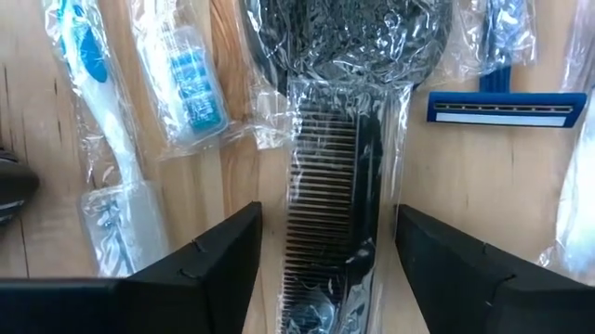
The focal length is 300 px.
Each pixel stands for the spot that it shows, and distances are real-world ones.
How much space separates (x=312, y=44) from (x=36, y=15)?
0.10 m

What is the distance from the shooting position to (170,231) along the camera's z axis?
4.40 inches

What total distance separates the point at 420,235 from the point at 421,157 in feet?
0.11

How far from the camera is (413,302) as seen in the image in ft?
0.36

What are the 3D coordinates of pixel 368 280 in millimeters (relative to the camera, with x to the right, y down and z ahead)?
(23, 36, 98)

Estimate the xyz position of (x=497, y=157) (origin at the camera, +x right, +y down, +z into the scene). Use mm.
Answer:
(69, -4, 104)

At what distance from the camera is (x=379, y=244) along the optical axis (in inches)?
4.21

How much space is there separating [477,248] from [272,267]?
68 mm

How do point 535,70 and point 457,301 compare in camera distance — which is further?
point 535,70

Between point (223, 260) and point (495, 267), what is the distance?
58 millimetres

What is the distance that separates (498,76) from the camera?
98 mm

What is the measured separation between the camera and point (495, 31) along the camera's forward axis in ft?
0.32

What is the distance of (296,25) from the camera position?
0.299ft

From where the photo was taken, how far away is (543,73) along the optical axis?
0.326 feet

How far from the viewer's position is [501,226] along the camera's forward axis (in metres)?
0.10

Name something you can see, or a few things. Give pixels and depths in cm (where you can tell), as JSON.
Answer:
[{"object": "blue-handled razor", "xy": [502, 103], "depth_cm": 9.5}, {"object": "blue label", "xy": [186, 79]}, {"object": "wrapped toothbrush", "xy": [93, 83]}, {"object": "clear-wrapped dark comb", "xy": [330, 195]}]

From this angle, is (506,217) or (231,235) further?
(506,217)
